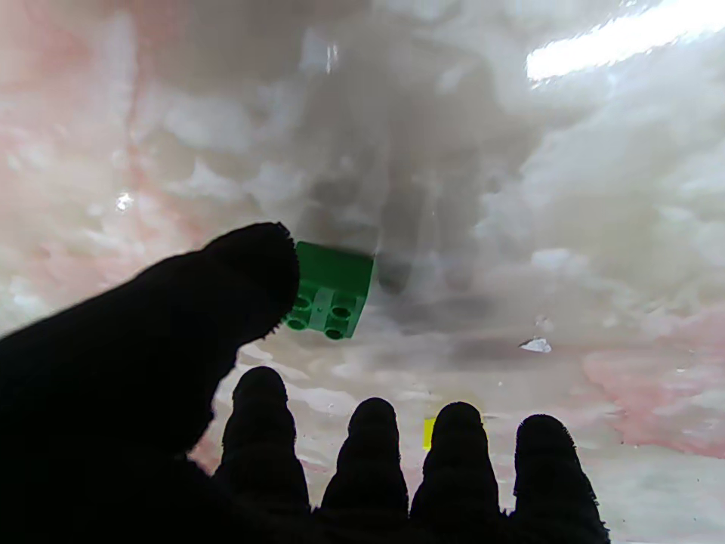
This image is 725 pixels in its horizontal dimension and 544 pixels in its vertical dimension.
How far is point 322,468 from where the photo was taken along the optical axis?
39.2 cm

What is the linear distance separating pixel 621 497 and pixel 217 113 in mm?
419

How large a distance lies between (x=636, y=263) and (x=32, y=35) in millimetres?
203

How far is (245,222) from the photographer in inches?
6.14

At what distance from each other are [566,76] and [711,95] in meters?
0.037

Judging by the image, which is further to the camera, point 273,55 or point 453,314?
point 453,314

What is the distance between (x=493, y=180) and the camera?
132 mm

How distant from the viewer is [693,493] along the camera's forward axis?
12.79 inches

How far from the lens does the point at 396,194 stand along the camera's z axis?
0.457 ft

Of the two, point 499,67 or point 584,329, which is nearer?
point 499,67

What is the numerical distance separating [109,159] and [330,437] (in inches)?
10.26

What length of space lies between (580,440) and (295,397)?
188 millimetres

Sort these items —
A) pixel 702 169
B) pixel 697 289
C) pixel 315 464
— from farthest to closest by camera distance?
pixel 315 464 > pixel 697 289 > pixel 702 169

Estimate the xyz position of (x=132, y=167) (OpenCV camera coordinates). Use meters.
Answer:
(-0.081, -0.037, 0.141)

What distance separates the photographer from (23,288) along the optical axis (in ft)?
0.685

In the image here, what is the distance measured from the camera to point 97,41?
11.0cm

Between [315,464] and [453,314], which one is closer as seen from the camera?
[453,314]

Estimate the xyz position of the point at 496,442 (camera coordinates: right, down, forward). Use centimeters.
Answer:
(9.3, 11.9, 29.1)

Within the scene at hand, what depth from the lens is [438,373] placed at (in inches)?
8.99

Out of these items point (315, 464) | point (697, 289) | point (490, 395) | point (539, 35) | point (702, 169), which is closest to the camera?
point (539, 35)

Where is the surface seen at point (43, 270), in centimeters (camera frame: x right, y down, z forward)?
(-15.7, 0.0, 19.5)

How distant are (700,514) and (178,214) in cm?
47.9

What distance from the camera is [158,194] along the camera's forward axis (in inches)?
5.87
